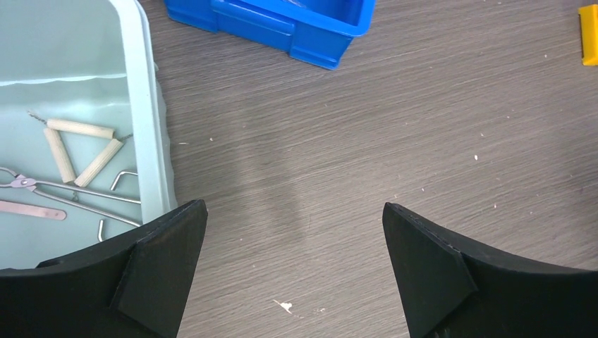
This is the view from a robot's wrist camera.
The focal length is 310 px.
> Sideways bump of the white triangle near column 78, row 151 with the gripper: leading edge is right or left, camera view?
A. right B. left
B
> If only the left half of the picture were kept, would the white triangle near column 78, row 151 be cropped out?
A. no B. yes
A
